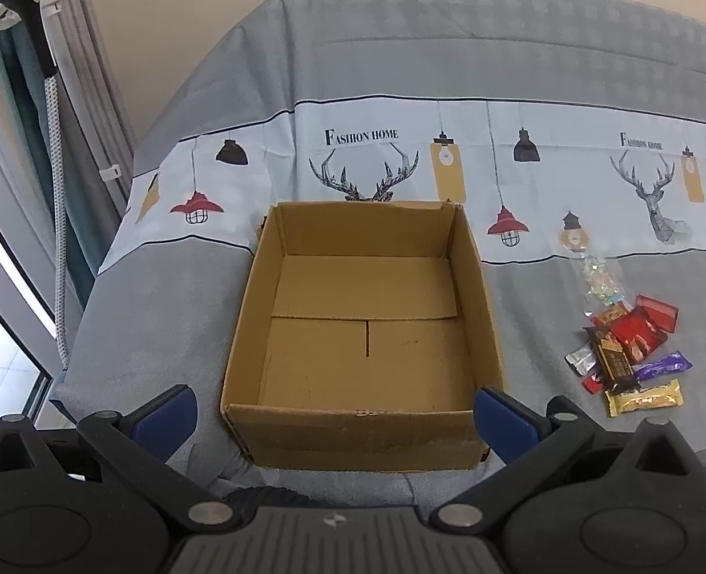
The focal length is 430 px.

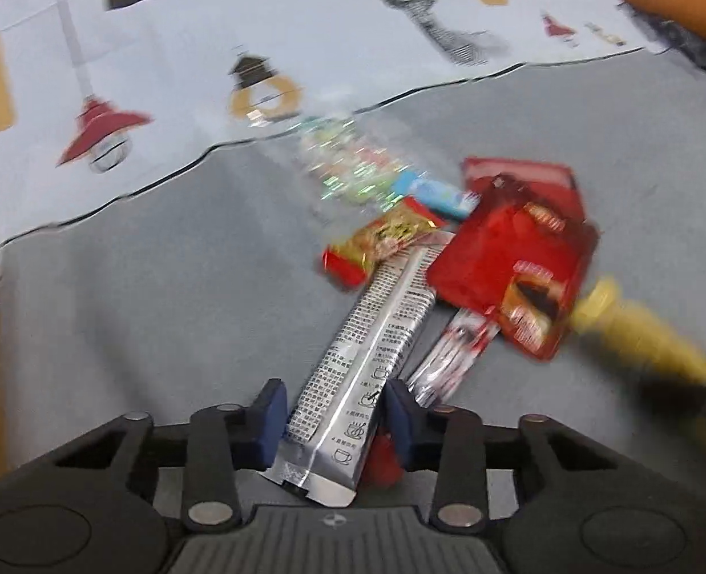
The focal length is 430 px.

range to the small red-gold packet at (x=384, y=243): 9 in.
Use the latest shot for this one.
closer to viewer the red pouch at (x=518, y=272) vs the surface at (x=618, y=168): The red pouch at (x=518, y=272).
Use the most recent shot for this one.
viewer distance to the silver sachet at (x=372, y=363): 7 in.
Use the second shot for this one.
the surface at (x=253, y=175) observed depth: 11 in.
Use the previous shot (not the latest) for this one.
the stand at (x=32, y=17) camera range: 19 in.
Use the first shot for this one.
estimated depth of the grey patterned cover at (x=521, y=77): 28 in.
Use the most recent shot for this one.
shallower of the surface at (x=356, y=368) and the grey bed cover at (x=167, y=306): The surface at (x=356, y=368).
